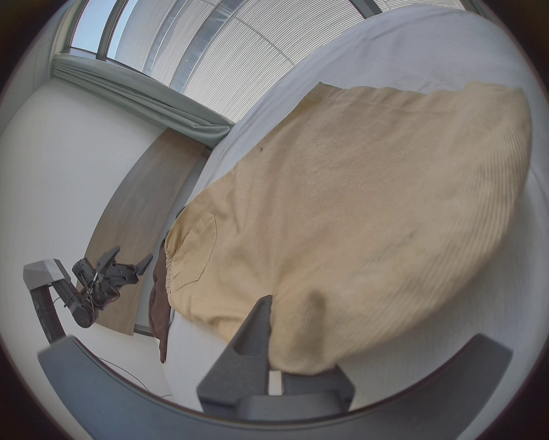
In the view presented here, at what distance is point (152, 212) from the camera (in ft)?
2.56

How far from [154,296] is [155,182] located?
793mm

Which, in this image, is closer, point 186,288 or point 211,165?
point 186,288

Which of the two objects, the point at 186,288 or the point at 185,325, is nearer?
the point at 186,288

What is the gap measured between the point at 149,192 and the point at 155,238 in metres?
0.31

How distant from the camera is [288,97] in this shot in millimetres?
302

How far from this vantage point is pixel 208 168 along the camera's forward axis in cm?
79.7

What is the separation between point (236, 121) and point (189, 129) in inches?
15.31

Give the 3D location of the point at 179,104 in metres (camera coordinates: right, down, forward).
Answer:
(-0.704, -0.869, 0.818)

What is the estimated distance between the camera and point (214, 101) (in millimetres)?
899

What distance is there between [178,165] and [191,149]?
0.21 metres

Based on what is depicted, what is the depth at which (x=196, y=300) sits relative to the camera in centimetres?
15.7

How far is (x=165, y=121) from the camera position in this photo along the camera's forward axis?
87.0 cm

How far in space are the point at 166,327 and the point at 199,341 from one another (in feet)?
0.81

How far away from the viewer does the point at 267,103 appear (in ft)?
1.55

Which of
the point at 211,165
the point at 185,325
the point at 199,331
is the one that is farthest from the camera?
the point at 211,165

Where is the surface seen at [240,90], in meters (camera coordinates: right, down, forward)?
(-0.237, -0.954, 0.853)

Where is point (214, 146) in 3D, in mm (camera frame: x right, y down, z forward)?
(-505, -641, 1149)

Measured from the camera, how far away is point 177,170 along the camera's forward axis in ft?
3.19

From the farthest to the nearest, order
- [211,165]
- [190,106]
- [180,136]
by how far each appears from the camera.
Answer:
[180,136]
[190,106]
[211,165]

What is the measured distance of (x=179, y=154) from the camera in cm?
100.9

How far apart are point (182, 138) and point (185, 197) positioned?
1.855 feet

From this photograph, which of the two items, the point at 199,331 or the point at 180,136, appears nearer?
the point at 199,331
